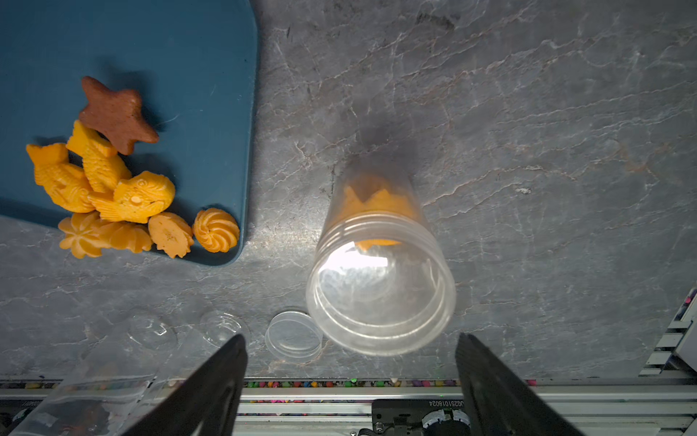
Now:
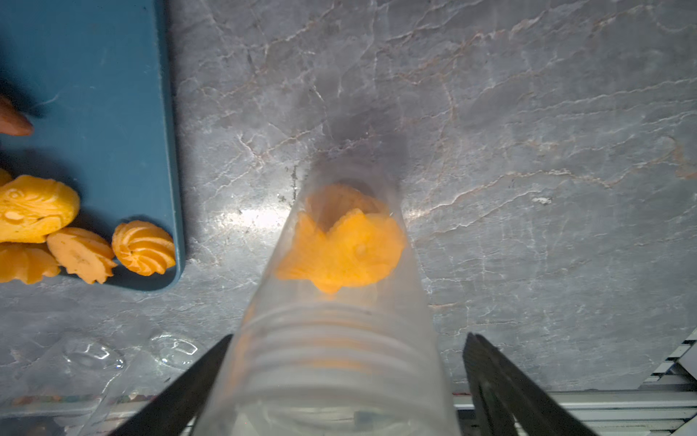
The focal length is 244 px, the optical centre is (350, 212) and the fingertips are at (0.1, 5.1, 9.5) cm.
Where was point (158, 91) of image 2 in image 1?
[249, 110]
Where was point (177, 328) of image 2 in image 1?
[226, 306]
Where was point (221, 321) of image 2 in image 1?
[264, 300]
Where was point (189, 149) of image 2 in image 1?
[259, 153]
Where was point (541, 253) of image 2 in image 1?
[528, 236]
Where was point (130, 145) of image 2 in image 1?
[218, 150]
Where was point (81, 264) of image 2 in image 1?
[169, 241]
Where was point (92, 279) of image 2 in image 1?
[174, 254]
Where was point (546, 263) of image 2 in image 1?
[533, 245]
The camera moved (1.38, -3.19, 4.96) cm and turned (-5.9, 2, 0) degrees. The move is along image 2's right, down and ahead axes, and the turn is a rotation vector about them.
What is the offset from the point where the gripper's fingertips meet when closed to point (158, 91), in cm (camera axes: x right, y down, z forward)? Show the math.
Same point in image 1: (249, 110)
Lens distortion: small
With the camera's turn undone = (249, 110) rotated by (5.9, -2, 0) degrees = (233, 77)
Parallax in x = 233 - 158 = 75 px
Pixels from centre = 233 - 350 = -117 px
Depth = (focal length * move right - pixels from centre * move ahead) / parallax = (244 * 1.38 - (-117) * 4.96) / 75 = (336.72 - (-580.32)) / 75 = 917.04 / 75 = 12.2 cm
Right of the camera ~ -9.6 cm
Down from the camera ~ -5.6 cm
Offset = (right, down, depth) - fingertips = (-9.6, -5.6, 12.2) - (0.1, 5.1, 9.5) = (-9.7, -10.7, 2.7) cm
Would the fingertips close on that exact spot? no
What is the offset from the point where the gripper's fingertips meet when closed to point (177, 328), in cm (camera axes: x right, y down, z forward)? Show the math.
Same point in image 1: (226, 306)
Lens distortion: small
With the camera's turn undone = (226, 306) rotated by (5.9, -2, 0) degrees = (219, 280)
Parallax in y = 280 - 328 = -48 px
Pixels from centre = 280 - 212 = 68 px
Depth = (focal length * move down - pixels from centre * move ahead) / parallax = (244 * (-3.19) - 68 * 4.96) / (-48) = (-778.36 - 337.28) / (-48) = -1115.64 / (-48) = 23.2 cm
Right of the camera ~ -16.4 cm
Down from the camera ~ 10.4 cm
Offset = (right, down, depth) - fingertips = (-16.4, 10.4, 23.2) - (0.1, 5.1, 9.5) = (-16.5, 5.3, 13.7) cm
Would the fingertips close on that exact spot? no
